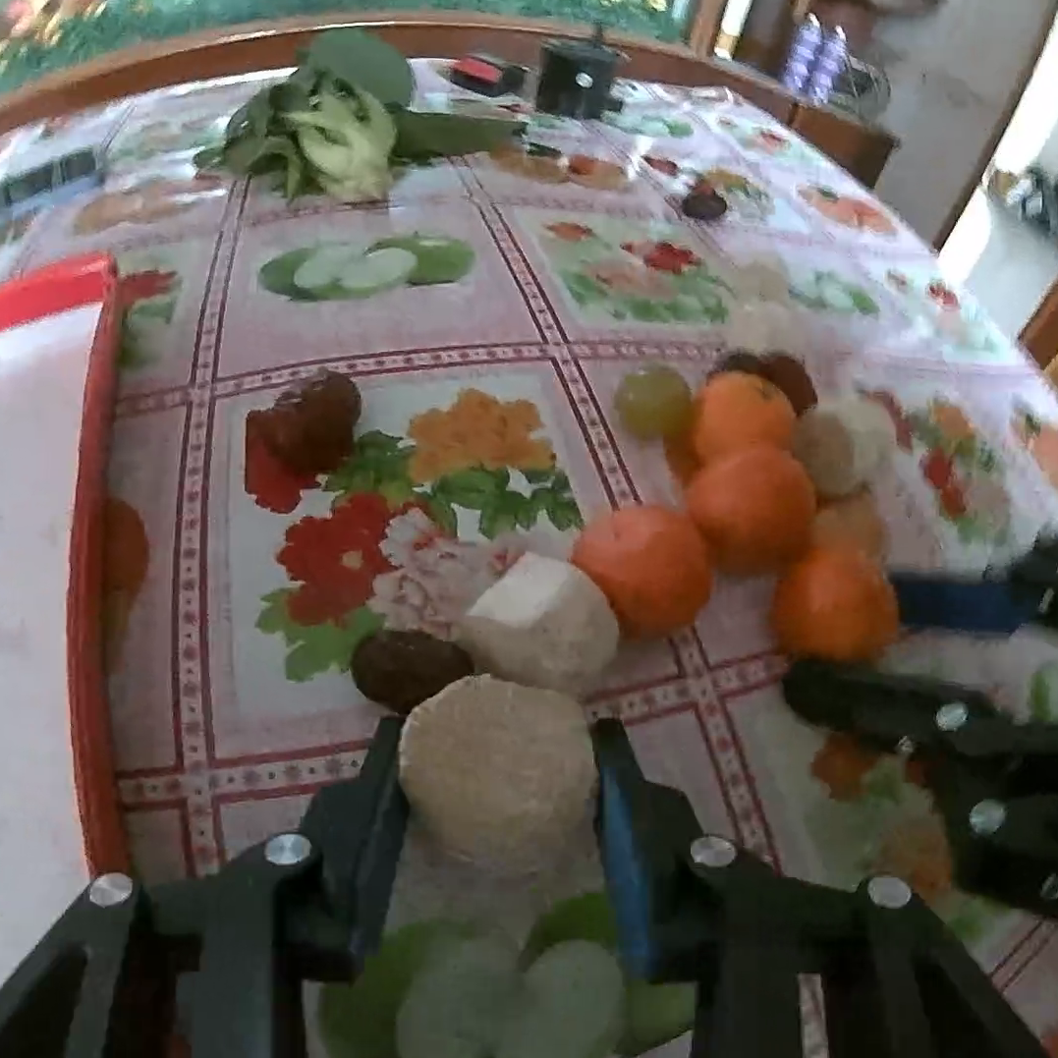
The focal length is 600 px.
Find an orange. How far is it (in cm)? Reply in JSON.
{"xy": [644, 556], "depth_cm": 13.0}
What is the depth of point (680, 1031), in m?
0.101
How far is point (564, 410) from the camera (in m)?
0.186
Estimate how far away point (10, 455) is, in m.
0.146
